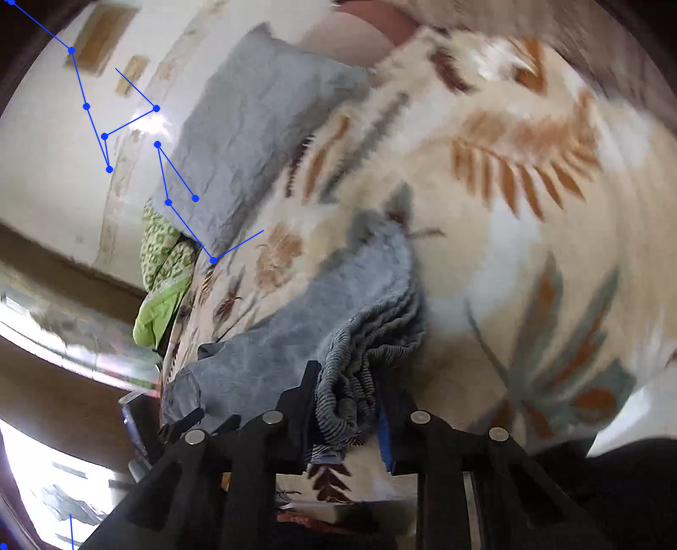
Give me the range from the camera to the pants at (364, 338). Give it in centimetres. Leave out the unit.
14.1
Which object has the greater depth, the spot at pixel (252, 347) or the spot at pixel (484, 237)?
spot at pixel (252, 347)
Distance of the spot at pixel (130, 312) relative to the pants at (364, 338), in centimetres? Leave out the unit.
150.1
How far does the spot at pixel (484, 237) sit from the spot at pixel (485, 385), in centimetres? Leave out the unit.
9.7
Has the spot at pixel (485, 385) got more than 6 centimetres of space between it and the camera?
yes
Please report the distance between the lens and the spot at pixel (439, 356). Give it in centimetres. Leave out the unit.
15.7
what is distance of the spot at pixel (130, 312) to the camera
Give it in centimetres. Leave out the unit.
106.9
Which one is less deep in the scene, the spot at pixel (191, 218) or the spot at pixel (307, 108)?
spot at pixel (307, 108)
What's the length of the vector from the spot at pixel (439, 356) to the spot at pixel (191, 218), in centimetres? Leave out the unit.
69.0
